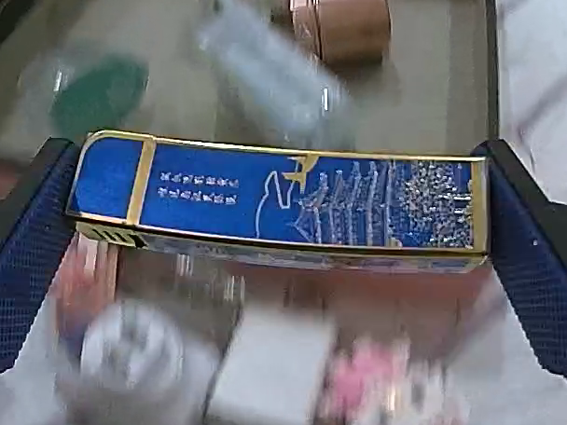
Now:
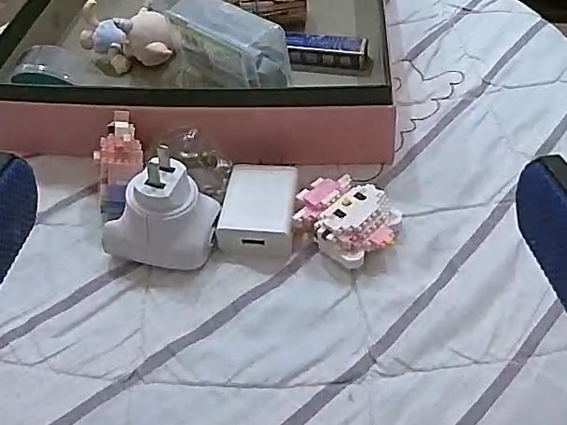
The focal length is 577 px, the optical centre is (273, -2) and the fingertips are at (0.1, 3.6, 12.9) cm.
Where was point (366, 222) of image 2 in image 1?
out of view
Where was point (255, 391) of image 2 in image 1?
out of view
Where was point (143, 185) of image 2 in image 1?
[101, 353]
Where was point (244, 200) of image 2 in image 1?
[254, 365]
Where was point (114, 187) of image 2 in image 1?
[72, 325]
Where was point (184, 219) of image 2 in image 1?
[157, 405]
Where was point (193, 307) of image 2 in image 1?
out of view
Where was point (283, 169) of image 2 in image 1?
[315, 320]
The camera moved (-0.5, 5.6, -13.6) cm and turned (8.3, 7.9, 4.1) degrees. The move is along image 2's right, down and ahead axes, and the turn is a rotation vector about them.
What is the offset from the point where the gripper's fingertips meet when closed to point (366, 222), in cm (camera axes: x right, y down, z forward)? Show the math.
In image 1: out of view, so can't triangulate
Depth: about 27.2 cm
Right of the camera: about 4.7 cm
Down from the camera: about 11.3 cm
Offset = (right, down, depth) - fingertips = (4.7, 11.3, 27.2) - (0.1, 3.6, 12.9) = (4.6, 7.7, 14.3) cm
Between the fingers? no
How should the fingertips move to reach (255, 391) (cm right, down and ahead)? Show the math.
In image 1: out of view, so can't triangulate
Depth: about 21.5 cm
Right of the camera: about -0.8 cm
Down from the camera: about 17.7 cm
Offset = (right, down, depth) - fingertips = (-0.8, 17.7, 21.5) - (0.1, 3.6, 12.9) = (-0.9, 14.1, 8.6) cm
Between the fingers? no
